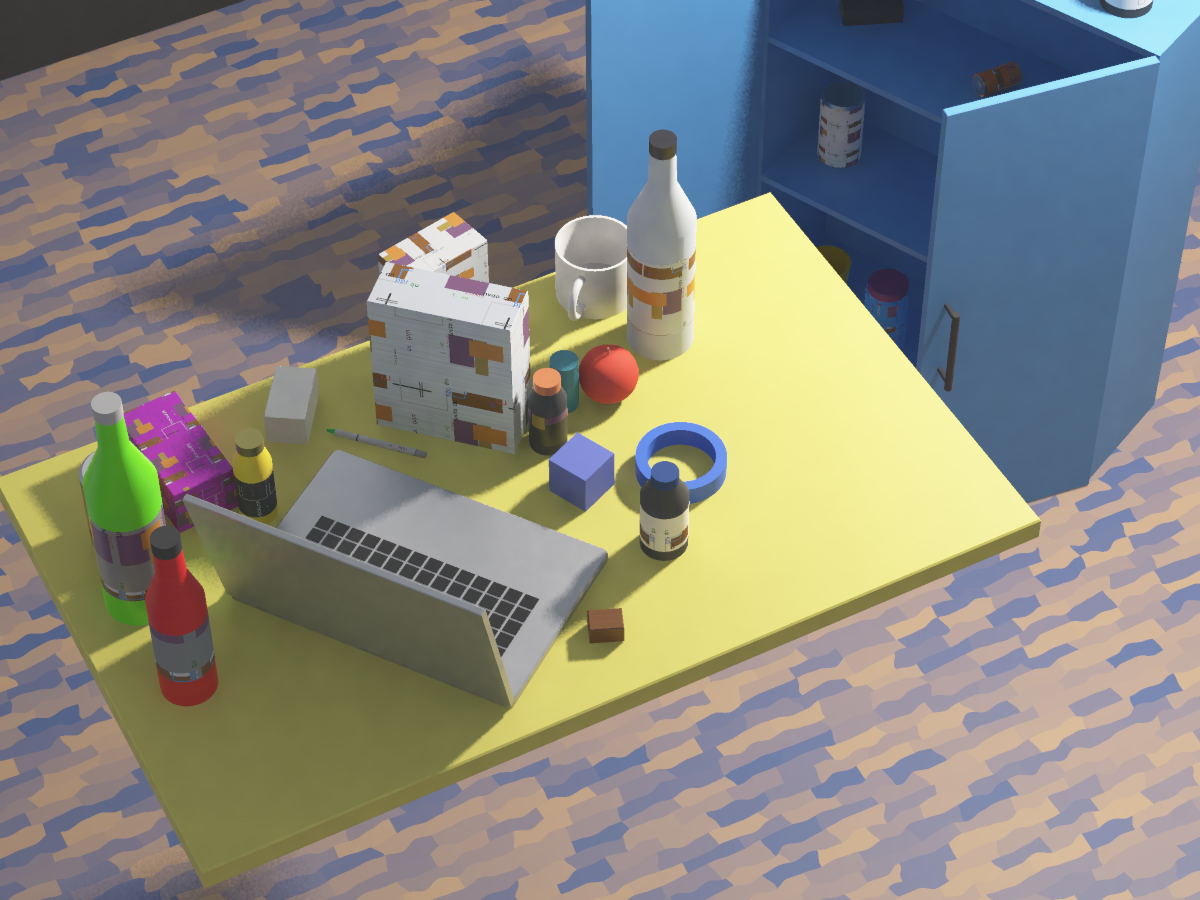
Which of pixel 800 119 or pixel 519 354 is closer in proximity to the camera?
pixel 519 354

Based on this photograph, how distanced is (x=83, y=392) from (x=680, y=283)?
1.592 meters

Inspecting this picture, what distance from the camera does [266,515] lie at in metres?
3.334

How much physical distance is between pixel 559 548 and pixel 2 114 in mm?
2207

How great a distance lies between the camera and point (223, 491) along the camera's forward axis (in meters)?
3.332

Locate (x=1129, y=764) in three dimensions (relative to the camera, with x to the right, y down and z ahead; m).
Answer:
(0.729, 0.433, 4.268)

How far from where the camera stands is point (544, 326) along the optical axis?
3545 millimetres

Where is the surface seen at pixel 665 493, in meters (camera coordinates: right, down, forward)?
(0.068, 0.045, 3.244)

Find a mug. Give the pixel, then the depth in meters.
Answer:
[591,267], 3.604 meters

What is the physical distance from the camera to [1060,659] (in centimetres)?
439.2

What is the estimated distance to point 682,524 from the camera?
3.277 meters

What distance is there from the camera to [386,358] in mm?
3357

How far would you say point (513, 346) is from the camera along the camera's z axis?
3.298 m

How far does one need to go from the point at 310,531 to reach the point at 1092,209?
1351mm

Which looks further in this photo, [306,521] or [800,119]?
[800,119]

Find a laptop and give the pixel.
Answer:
(417, 547)

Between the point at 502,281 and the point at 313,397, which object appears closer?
the point at 313,397

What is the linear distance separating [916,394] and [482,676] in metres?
0.651

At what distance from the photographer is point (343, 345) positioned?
189.58 inches
